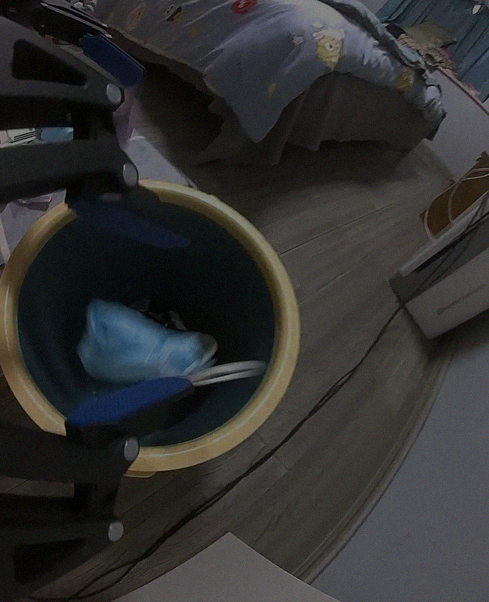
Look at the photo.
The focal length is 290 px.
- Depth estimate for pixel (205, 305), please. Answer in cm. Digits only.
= 36.9
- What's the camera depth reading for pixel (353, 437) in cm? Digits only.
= 51.3
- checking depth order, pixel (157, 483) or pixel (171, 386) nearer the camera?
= pixel (171, 386)
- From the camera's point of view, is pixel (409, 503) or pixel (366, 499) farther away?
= pixel (366, 499)
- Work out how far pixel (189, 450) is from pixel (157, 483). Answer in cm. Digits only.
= 27.1
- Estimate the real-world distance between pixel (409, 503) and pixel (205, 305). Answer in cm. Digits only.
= 44.8
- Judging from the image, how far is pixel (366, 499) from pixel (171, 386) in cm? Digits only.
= 50.0
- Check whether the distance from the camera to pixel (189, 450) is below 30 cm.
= Yes.
